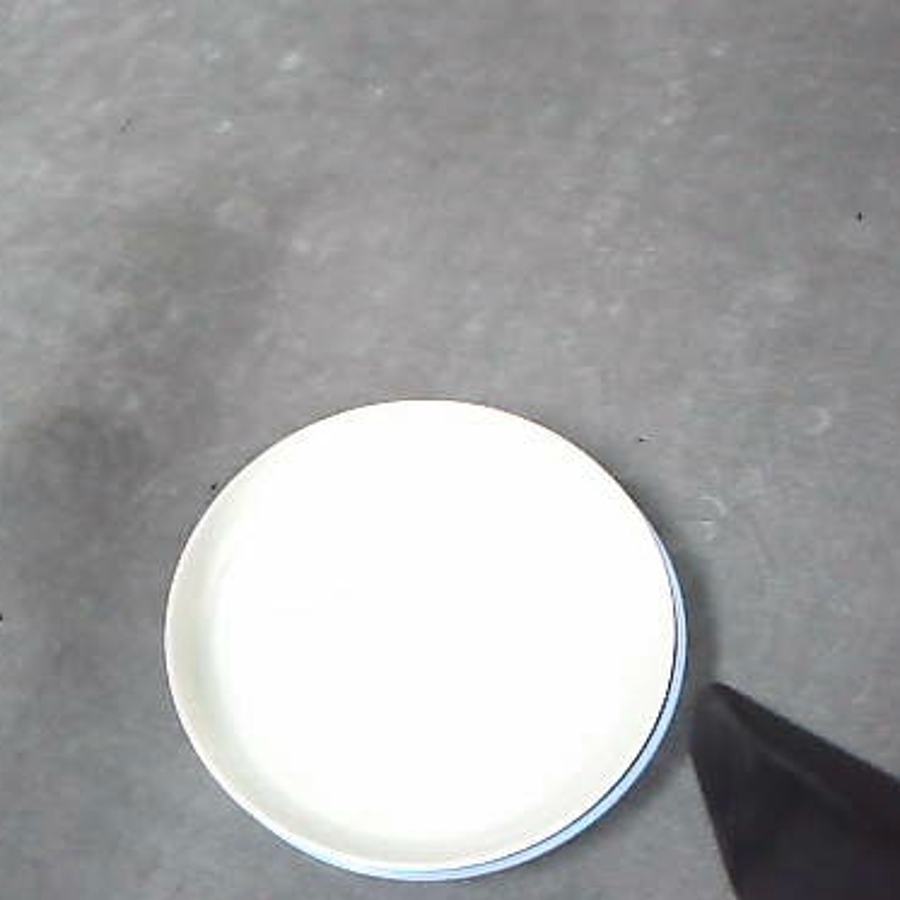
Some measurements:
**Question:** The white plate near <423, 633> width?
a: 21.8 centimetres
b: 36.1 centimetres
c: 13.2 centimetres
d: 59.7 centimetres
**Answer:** a

